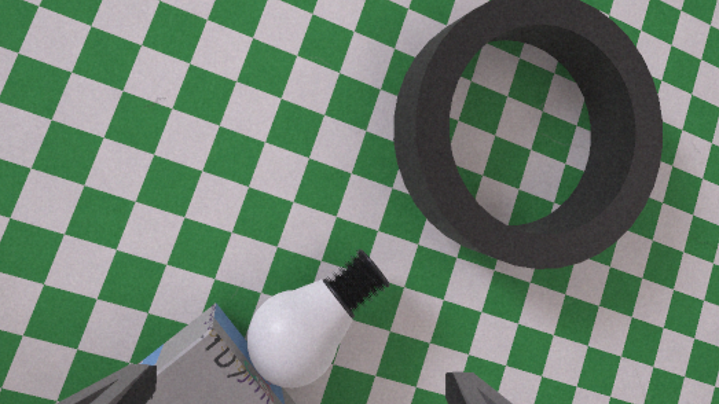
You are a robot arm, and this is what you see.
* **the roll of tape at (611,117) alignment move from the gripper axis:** Right by 11.7 cm, up by 6.7 cm.
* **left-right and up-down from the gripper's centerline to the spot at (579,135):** Right by 10.9 cm, up by 6.0 cm.
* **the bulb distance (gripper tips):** 3.4 cm.
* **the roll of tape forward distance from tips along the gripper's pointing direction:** 7.9 cm.
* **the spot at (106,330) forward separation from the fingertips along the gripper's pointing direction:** 4.6 cm.
